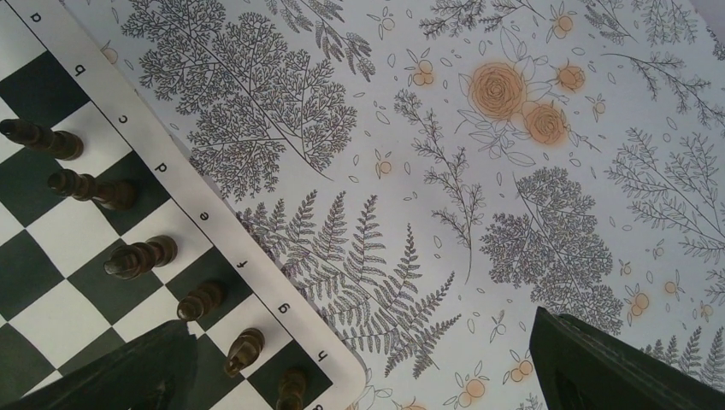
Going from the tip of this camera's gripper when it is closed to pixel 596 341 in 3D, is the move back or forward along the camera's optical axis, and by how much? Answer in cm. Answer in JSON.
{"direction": "back", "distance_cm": 2.0}

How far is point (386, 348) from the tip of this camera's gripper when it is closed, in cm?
14.7

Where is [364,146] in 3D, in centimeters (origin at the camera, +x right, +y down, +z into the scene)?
(0.0, -3.9, 23.4)

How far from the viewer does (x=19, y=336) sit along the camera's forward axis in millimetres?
205

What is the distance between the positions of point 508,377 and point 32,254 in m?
0.30

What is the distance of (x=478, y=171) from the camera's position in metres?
0.24

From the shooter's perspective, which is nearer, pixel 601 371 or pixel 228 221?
pixel 601 371

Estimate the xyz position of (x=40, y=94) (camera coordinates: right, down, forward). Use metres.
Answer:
(-0.188, -0.066, 0.211)

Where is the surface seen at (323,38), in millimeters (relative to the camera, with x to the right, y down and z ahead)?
(-26, -108, 233)

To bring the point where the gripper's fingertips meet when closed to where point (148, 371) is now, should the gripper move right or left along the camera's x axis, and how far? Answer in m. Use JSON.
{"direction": "left", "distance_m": 0.047}

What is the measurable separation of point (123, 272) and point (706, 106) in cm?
38.7

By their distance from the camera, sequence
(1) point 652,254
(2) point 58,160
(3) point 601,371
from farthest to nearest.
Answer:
(1) point 652,254 → (2) point 58,160 → (3) point 601,371

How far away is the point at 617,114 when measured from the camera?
25.6 centimetres

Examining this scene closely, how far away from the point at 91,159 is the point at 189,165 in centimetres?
5.5

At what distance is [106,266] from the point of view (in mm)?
162

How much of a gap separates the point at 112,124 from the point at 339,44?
0.14 meters

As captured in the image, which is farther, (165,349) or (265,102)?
(265,102)

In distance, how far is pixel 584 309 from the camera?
0.817 ft

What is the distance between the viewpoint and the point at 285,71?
9.03 inches

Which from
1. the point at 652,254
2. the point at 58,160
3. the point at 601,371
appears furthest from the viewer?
the point at 652,254

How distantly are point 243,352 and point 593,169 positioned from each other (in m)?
0.25

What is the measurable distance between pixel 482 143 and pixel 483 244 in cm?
6.7

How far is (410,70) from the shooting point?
9.42 inches

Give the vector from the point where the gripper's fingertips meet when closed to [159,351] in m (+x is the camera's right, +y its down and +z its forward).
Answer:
(-0.047, -0.002, -0.015)

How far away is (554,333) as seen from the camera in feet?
0.28

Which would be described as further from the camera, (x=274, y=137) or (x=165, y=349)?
(x=274, y=137)

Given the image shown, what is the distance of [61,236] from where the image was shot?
0.686 ft
